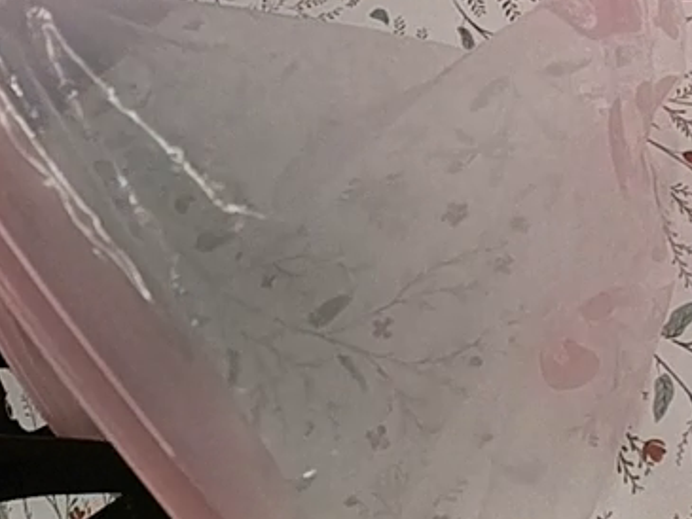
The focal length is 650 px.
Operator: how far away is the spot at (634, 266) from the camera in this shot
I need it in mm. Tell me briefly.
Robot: From the lens, the spot at (634, 266) is about 319 millimetres away.
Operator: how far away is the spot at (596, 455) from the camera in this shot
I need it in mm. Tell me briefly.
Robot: From the lens, the spot at (596, 455) is about 287 millimetres away.
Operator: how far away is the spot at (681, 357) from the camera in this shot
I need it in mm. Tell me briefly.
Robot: From the lens, the spot at (681, 357) is about 290 millimetres away.
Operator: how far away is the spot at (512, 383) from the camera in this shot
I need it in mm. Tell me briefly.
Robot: From the lens, the spot at (512, 383) is about 320 millimetres away.
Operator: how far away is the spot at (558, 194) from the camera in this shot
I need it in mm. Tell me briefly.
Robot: From the lens, the spot at (558, 194) is about 355 millimetres away.
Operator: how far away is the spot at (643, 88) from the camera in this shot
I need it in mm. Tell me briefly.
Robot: From the lens, the spot at (643, 88) is about 356 millimetres away.
